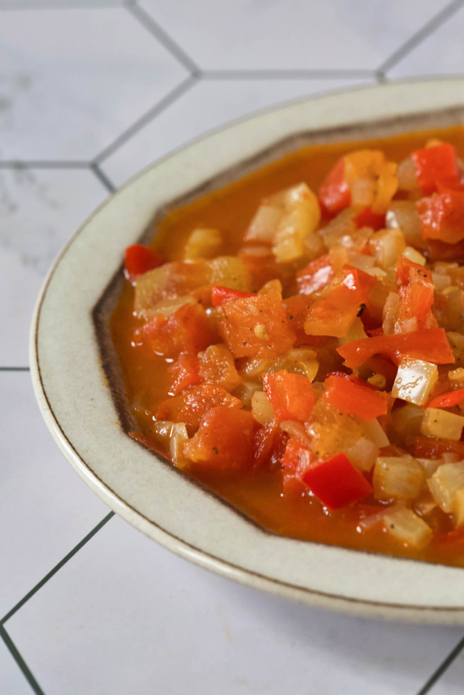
The chopped onion near [397, 477] lies at roughly 31cm from the camera.
